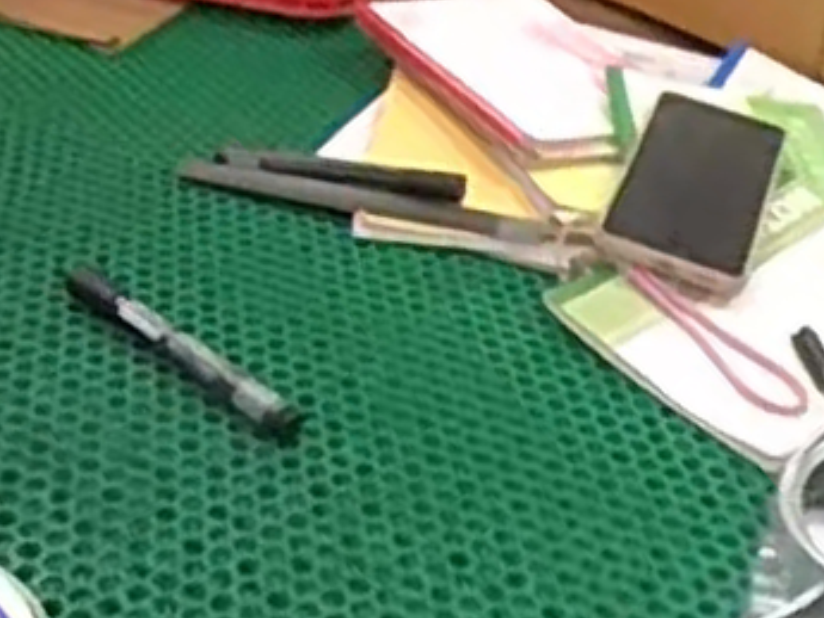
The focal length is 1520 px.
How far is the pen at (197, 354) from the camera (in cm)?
67.7
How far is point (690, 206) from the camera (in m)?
0.811
